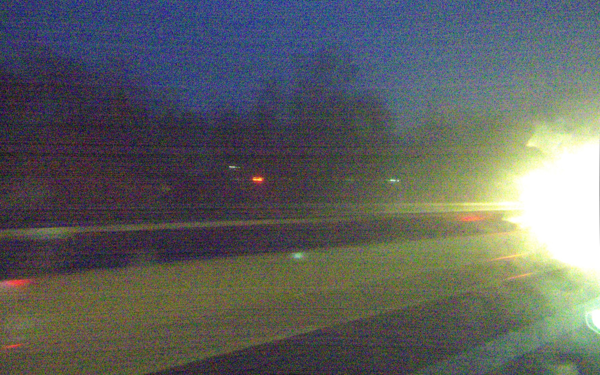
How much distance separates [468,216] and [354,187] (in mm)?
32231

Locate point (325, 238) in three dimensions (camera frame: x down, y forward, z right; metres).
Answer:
(0.87, 5.70, 0.43)

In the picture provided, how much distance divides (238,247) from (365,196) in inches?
1206

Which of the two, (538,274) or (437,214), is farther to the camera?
(437,214)

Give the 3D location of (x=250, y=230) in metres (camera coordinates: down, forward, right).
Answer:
(0.64, 5.01, -0.84)

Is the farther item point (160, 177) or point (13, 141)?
point (160, 177)

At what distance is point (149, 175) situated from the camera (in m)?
30.1

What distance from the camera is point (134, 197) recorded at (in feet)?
74.1

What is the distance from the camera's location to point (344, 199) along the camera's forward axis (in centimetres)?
3242

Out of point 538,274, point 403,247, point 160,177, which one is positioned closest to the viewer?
point 403,247

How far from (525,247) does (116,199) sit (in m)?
23.6

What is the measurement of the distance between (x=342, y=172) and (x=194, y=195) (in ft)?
61.6

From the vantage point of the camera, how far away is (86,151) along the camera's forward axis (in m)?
27.2

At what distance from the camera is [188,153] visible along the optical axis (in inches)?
1191

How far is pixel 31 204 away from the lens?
16.2 metres

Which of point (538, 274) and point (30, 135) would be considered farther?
point (30, 135)

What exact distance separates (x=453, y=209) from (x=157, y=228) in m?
6.85

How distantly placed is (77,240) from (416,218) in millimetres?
6309

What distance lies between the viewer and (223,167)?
32658 mm

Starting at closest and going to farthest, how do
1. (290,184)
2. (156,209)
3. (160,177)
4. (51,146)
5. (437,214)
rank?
1. (437,214)
2. (156,209)
3. (51,146)
4. (160,177)
5. (290,184)

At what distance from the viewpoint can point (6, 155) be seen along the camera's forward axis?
22004mm

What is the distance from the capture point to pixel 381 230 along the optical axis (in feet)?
21.2

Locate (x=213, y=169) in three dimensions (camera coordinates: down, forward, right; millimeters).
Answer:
(-2088, 33428, -9648)
